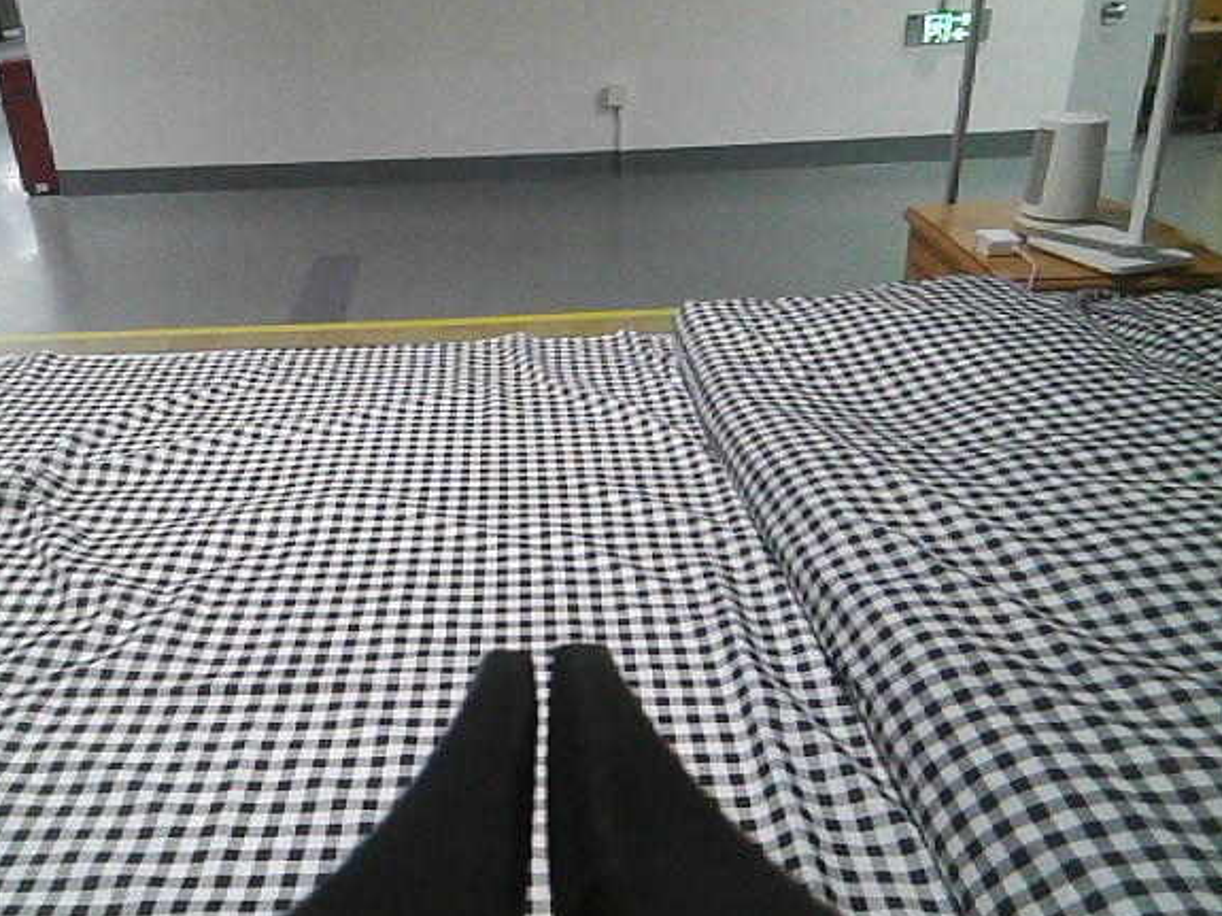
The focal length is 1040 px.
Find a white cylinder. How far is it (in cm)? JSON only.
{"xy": [1065, 160], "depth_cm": 178.9}
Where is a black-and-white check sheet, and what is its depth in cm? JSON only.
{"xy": [900, 545], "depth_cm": 83.5}
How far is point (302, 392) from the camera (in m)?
1.327
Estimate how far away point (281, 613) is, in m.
0.901
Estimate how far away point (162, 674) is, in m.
0.835
